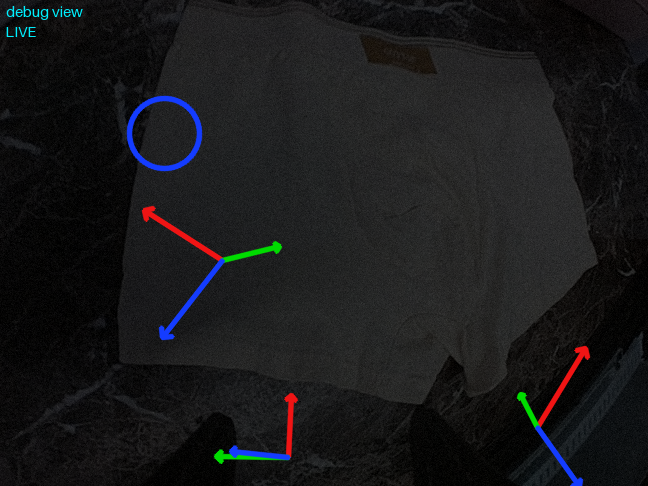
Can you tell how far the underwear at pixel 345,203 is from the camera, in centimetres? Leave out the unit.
19
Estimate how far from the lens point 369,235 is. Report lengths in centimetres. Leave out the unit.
19
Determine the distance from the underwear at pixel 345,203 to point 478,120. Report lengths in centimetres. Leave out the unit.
12
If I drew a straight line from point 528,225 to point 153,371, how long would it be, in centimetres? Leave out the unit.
27
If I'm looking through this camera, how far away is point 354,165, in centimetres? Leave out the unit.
19
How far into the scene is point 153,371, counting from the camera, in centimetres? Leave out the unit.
16
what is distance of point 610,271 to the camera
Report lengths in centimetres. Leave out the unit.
27
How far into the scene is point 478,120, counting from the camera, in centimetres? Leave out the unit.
22
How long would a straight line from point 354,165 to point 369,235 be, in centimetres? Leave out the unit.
4
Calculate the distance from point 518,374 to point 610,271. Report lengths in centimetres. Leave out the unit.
17
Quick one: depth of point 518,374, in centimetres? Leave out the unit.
23
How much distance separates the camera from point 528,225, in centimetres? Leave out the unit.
23
